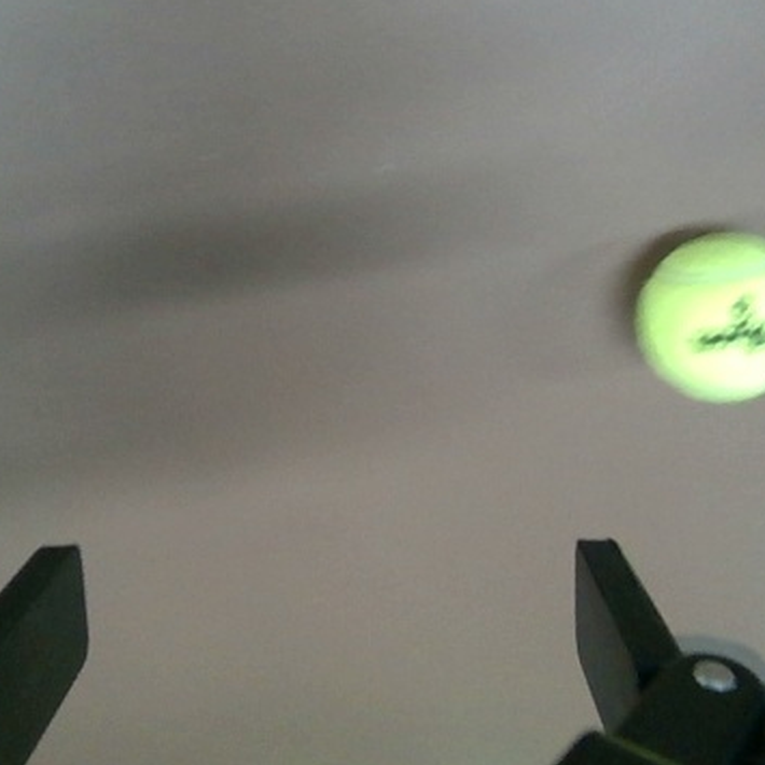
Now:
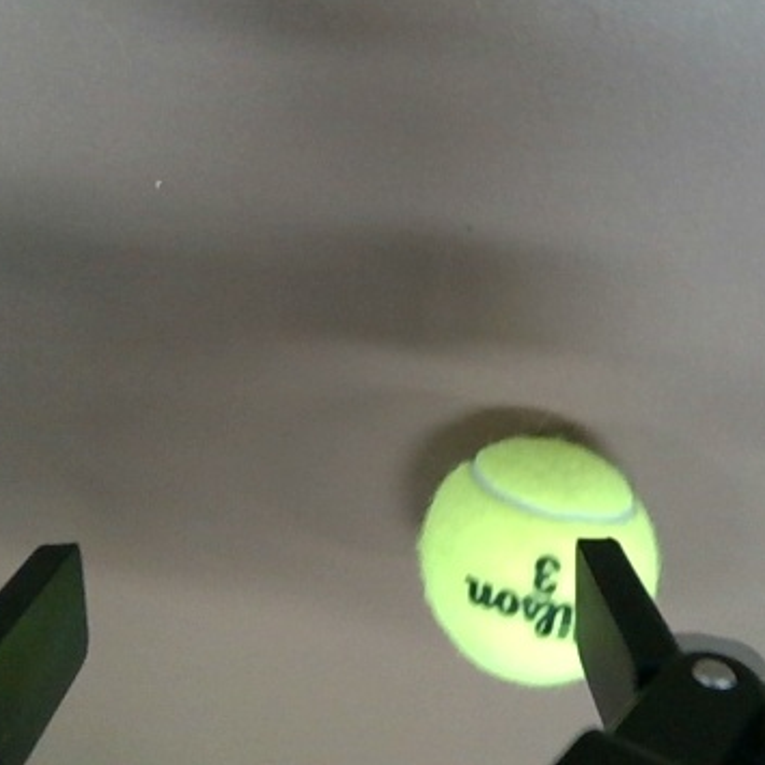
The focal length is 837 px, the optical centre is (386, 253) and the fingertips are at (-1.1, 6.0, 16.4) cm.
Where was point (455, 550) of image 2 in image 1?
[670, 327]
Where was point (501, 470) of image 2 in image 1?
[680, 268]
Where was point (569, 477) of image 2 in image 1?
[729, 251]
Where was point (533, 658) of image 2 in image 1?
[741, 375]
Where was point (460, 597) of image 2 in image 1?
[685, 353]
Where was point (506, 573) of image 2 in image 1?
[711, 325]
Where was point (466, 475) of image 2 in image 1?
[656, 281]
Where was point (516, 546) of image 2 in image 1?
[713, 305]
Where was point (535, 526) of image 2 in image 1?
[720, 289]
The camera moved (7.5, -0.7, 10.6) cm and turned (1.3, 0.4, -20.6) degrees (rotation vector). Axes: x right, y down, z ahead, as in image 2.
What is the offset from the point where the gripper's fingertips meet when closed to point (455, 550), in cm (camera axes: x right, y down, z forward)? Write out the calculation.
Same point in image 1: (670, 327)
Lens distortion: small
Corrected for the turn = (670, 327) rotated by (-1.3, -0.4, 20.6) degrees = (617, 440)
Disparity in x = 617 − 455 = 162 px
Pixels from centre = 617 − 386 = 231 px
Depth = (focal length × move right − pixels from centre × move ahead) / disparity = (837 × 7.5 − 231 × 10.6) / 162 = (6277.5 − 2448.6) / 162 = 3828.9 / 162 = 23.6 cm
Right of the camera = (x − centre x) × depth / focal length = (455 − 386) × 23.6 / 837 = 1.9 cm
Down from the camera = (y − centre y) × depth / focal length = (550 − 253) × 23.6 / 837 = 8.4 cm
From the fingertips = (right, down, depth) − fingertips = (1.9, 8.4, 23.6) − (-1.1, 6.0, 16.4) = (3.0, 2.4, 7.2) cm
Between the fingers? no
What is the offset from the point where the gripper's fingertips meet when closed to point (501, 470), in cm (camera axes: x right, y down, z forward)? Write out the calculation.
Same point in image 1: (680, 268)
Lens distortion: small
Corrected for the turn = (680, 268) rotated by (-1.3, -0.4, 20.6) degrees = (647, 388)
Disparity in x = 647 − 501 = 146 px
Pixels from centre = 647 − 386 = 261 px
Depth = (focal length × move right − pixels from centre × move ahead) / disparity = (837 × 7.5 − 261 × 10.6) / 146 = (6277.5 − 2766.6) / 146 = 3510.9 / 146 = 24.0 cm
Right of the camera = (x − centre x) × depth / focal length = (501 − 386) × 24.0 / 837 = 3.3 cm
Down from the camera = (y − centre y) × depth / focal length = (470 − 253) × 24.0 / 837 = 6.2 cm
From the fingertips = (right, down, depth) − fingertips = (3.3, 6.2, 24.0) − (-1.1, 6.0, 16.4) = (4.4, 0.2, 7.6) cm
Between the fingers? no
